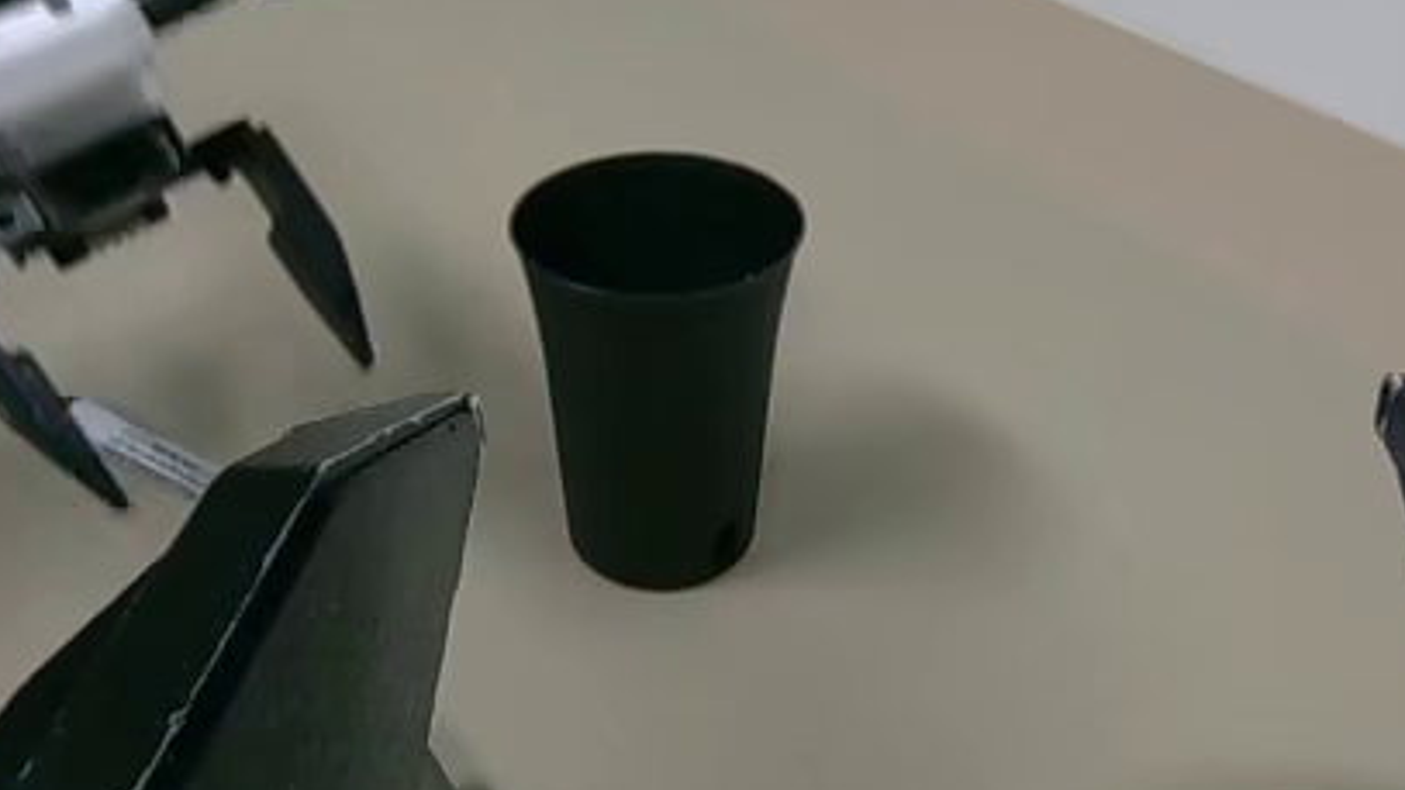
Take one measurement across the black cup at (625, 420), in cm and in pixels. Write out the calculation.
Real size ≈ 12.8 cm
Opposite edges: (601, 571), (670, 152)
Size in pixels = √((670 − 601)² + (571 − 152)²) = 425 px
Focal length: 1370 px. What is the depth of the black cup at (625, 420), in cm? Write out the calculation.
Depth = focal length × real size ÷ size in pixels = 1370 × 12.8 ÷ 425 = 41.3 cm
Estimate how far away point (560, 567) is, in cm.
41.8
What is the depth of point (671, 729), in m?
0.368
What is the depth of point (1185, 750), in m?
0.369
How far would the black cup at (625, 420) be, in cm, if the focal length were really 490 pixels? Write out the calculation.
Depth = focal length × real size ÷ size in pixels = 490 × 12.8 ÷ 425 = 14.8 cm
